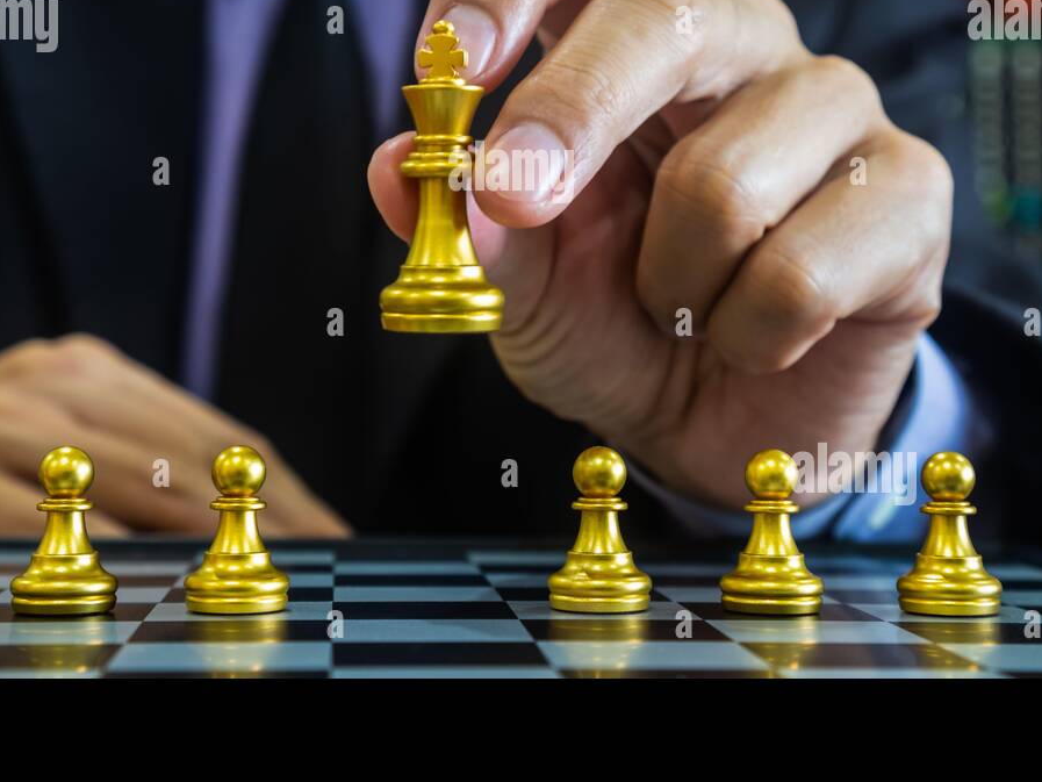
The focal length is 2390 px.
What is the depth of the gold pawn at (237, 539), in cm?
38.2
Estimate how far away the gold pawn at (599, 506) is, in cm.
39.0
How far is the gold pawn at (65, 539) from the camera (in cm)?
37.8
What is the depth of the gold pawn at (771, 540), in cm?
38.7
